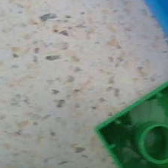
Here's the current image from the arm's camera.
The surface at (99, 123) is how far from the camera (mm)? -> 116
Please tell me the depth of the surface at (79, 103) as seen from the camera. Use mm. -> 117
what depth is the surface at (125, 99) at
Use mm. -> 117
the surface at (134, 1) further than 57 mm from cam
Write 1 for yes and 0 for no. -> 1
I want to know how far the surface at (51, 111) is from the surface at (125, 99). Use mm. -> 29
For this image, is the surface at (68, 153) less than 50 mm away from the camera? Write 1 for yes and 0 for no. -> 0
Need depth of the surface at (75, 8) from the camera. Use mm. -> 121
